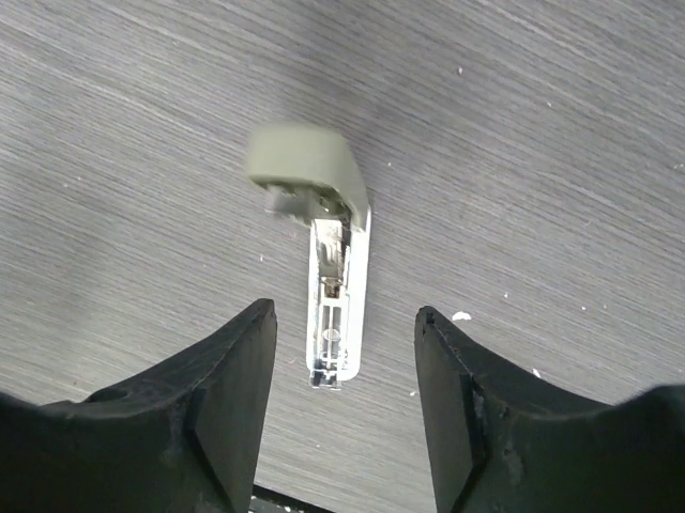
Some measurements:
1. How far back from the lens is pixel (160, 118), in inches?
approximately 8.9 in
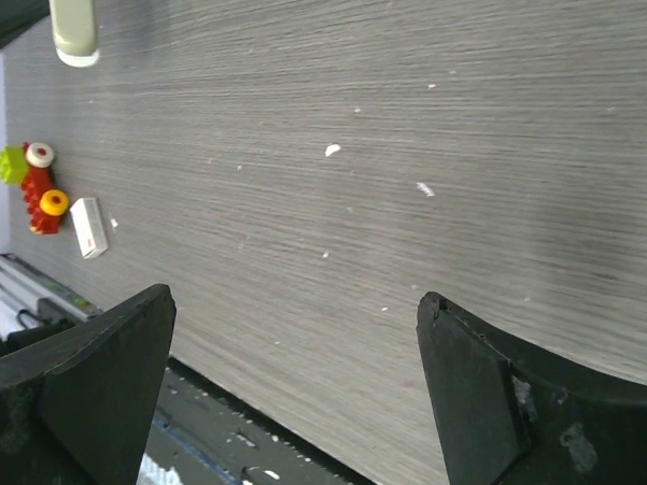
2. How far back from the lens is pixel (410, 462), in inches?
approximately 10.2 in
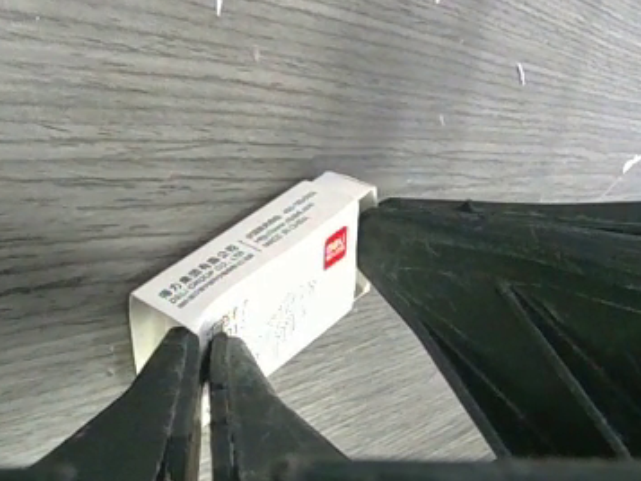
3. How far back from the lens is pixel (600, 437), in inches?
approximately 6.4 in
